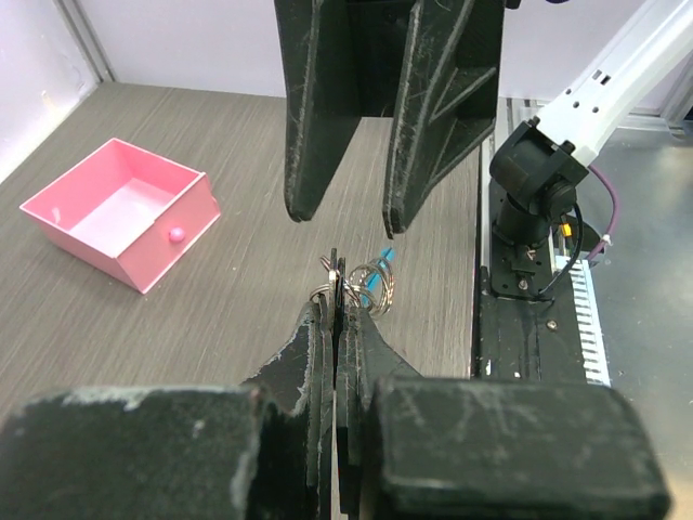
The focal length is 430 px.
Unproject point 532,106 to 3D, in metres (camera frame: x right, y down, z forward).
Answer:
(0.308, -0.260, 0.705)

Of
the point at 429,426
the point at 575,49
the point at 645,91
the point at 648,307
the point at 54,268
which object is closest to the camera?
the point at 429,426

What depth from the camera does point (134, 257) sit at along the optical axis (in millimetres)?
469

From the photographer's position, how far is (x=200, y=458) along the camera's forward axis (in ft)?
0.10

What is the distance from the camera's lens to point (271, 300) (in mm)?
494

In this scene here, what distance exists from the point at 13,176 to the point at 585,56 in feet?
2.94

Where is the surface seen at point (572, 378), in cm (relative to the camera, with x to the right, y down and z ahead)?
(22.6, 11.7, 42.4)

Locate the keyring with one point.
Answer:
(349, 283)

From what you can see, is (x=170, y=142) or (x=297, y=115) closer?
(x=297, y=115)

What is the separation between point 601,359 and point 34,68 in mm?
917

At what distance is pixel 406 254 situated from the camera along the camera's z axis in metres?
0.53

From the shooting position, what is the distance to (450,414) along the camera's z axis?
0.03 metres

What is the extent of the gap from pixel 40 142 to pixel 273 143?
0.39 m

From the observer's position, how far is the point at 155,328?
0.47 meters

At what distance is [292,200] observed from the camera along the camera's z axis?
146mm

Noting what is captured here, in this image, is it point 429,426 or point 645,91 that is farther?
point 645,91

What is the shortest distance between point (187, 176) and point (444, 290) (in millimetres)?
349

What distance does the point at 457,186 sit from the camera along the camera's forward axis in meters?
0.60
